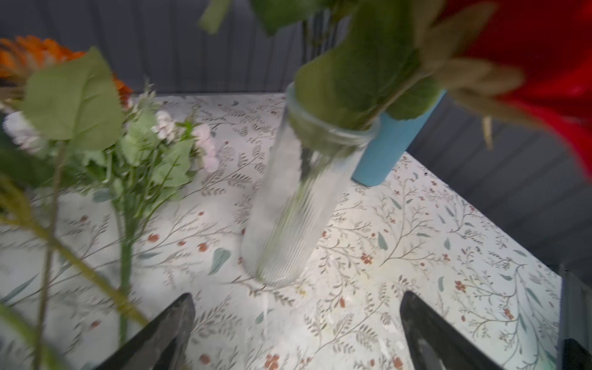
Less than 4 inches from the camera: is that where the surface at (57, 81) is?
No.
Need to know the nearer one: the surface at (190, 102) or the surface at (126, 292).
The surface at (126, 292).
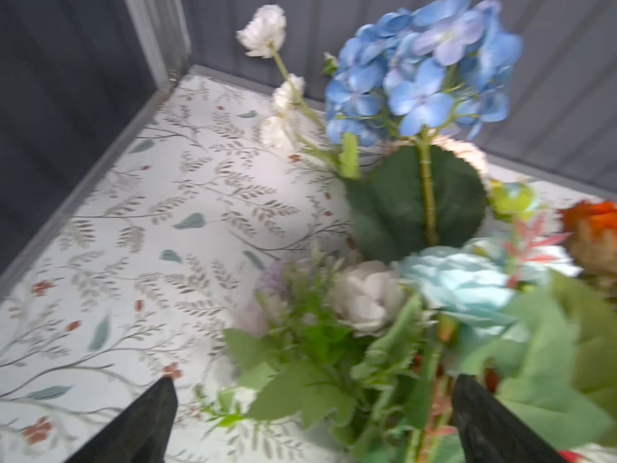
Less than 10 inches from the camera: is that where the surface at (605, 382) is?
Yes.
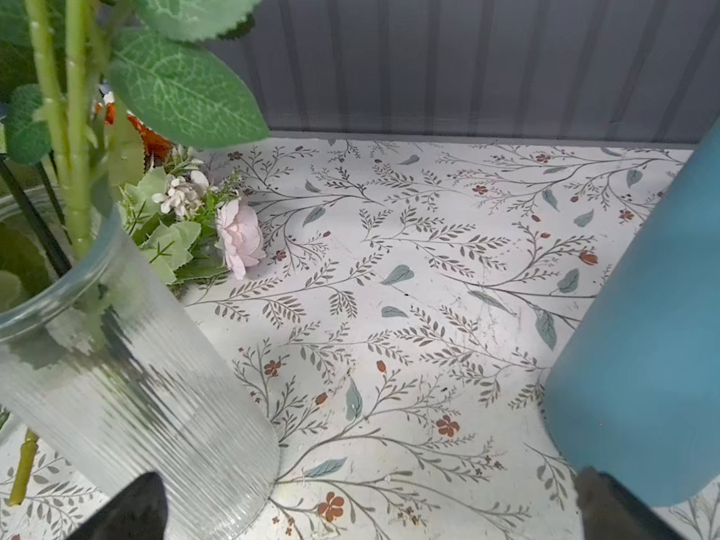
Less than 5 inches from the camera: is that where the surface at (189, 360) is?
No.
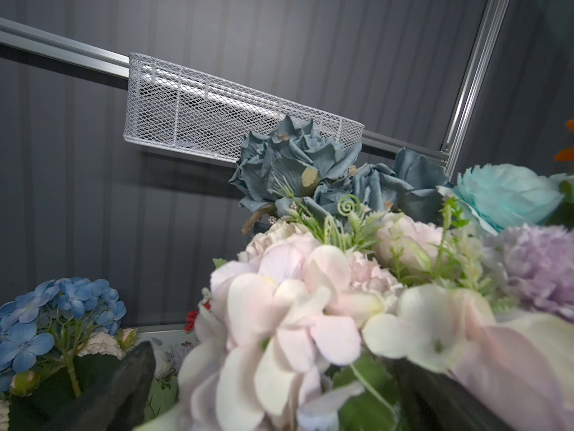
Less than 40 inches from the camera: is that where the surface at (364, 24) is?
Yes.
